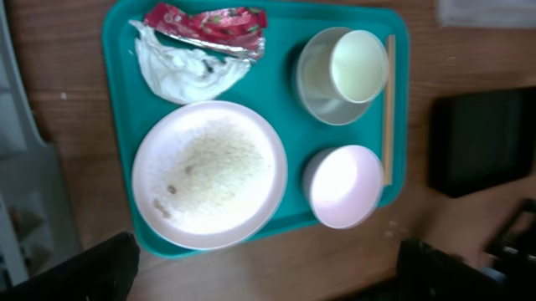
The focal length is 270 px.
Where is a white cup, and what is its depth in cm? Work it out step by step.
Position in the image: (347, 69)
Edges: (304, 66), (388, 66)
Span in pixels = 388 − 304 = 84 px
Real span ≈ 9.6 cm
Depth = focal length × real span / span in pixels = 270 × 9.6 / 84 = 30.9 cm
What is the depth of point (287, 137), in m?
0.381
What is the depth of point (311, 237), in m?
0.430
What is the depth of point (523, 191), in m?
0.639
